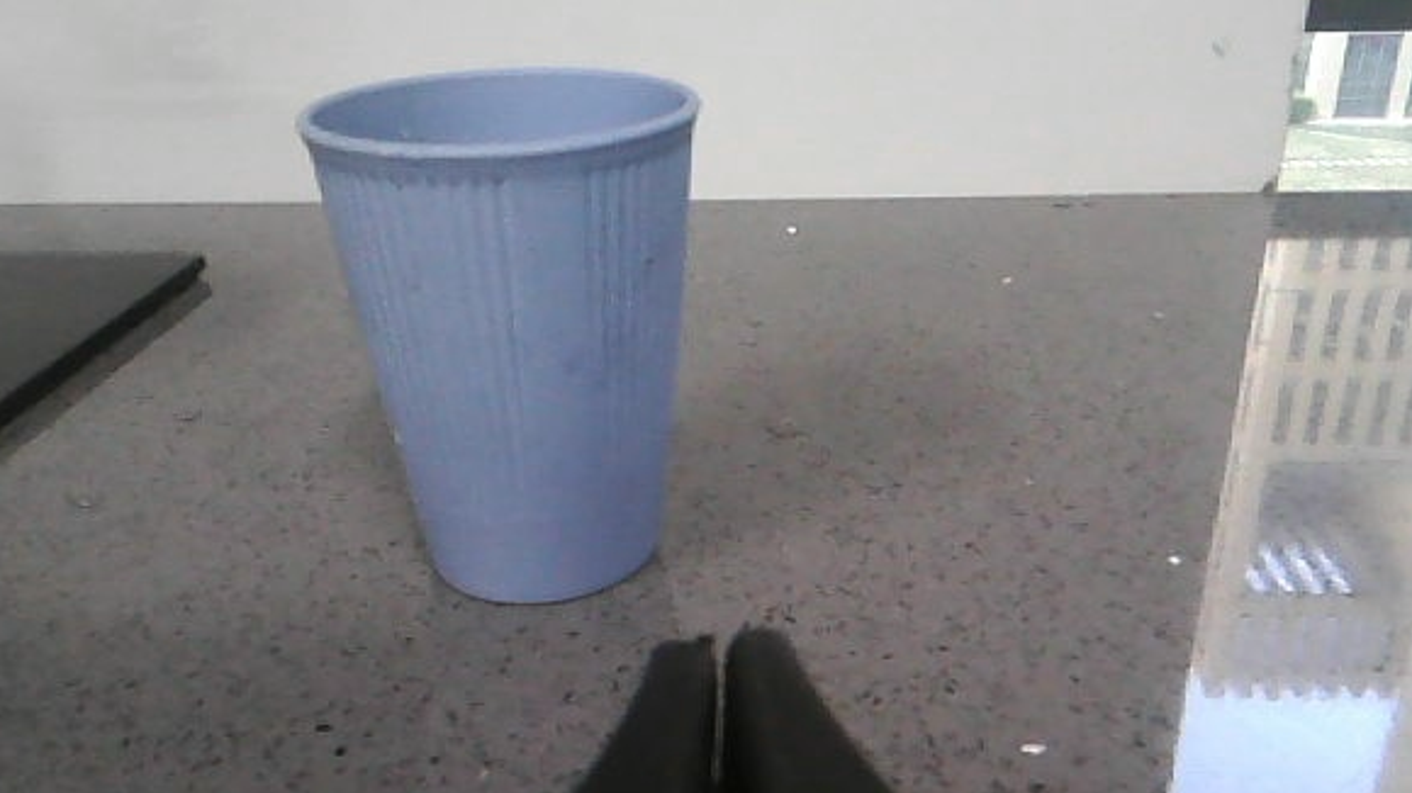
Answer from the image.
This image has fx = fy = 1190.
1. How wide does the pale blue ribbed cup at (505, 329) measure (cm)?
I'd say 7 cm.
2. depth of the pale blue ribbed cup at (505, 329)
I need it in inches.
Somewhere near 9 in.
